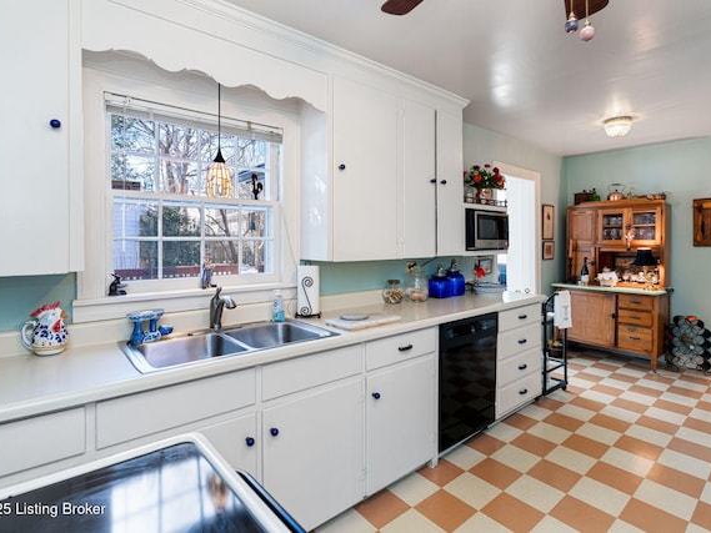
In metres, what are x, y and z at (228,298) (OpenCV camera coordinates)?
(-0.65, 0.17, 2.08)

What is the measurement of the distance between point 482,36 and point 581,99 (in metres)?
1.36

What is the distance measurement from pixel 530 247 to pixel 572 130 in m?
1.31

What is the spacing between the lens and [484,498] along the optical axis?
2.11 m

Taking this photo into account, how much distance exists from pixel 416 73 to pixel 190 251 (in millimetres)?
1795

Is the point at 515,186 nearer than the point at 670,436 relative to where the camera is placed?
No

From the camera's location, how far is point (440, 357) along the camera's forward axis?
236cm

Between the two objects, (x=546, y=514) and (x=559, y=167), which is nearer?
(x=546, y=514)

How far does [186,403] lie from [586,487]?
2.15m

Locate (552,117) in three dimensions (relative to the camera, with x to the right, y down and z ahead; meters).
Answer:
(1.73, -1.30, 3.48)

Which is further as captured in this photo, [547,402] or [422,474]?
[547,402]

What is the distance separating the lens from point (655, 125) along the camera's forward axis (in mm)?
3640

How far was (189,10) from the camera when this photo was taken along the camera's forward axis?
1814 millimetres

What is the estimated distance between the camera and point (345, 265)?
9.04ft

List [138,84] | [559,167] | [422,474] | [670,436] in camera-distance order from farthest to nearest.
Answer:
[559,167]
[670,436]
[422,474]
[138,84]

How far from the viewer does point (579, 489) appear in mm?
2172

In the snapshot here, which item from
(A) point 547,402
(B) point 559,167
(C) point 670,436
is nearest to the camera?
(C) point 670,436

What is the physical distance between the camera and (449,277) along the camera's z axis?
3.22 meters

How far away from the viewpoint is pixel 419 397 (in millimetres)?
2262

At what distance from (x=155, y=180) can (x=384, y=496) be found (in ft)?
6.68

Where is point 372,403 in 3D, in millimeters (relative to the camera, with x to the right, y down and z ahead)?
(90, 695, 2034)

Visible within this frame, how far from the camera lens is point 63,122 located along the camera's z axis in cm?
152

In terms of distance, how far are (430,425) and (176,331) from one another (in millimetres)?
1493
